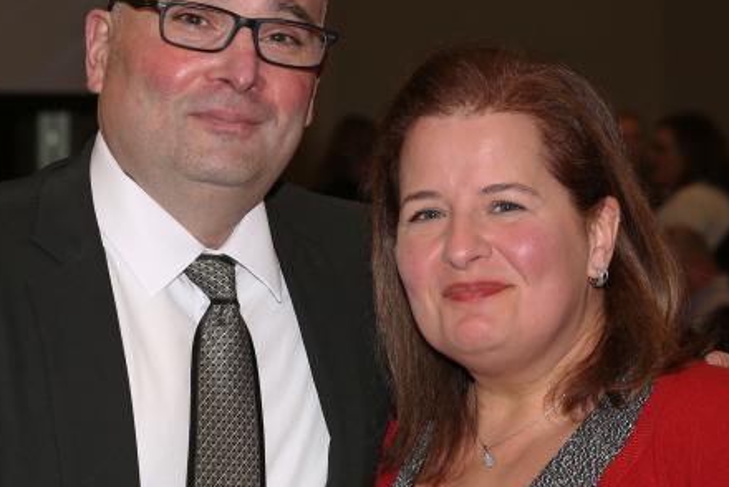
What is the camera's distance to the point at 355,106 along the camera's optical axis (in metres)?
11.4

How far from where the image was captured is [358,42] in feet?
37.7

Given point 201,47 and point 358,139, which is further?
point 358,139

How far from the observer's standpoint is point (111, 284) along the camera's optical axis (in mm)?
2189

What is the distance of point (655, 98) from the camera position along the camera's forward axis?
12583mm

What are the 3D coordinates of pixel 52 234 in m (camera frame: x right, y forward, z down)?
(-0.33, 2.18, -0.01)

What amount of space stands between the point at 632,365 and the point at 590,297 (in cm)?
12

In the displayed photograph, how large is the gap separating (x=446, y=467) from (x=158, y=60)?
0.59 metres

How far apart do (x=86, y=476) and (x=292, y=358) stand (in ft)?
1.24

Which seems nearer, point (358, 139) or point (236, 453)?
point (236, 453)

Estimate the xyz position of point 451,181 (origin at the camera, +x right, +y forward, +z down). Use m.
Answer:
(0.10, 2.29, -0.07)

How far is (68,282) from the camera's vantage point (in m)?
2.15

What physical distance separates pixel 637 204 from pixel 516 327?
0.21 m

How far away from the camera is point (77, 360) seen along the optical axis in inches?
83.1

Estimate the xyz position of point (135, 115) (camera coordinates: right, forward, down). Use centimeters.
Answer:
(-25, 227, -14)

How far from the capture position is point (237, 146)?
2234mm

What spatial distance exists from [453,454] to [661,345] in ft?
0.98

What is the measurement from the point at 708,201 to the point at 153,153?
6971 mm

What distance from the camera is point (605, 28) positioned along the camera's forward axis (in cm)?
1238

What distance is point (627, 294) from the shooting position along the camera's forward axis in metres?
2.35
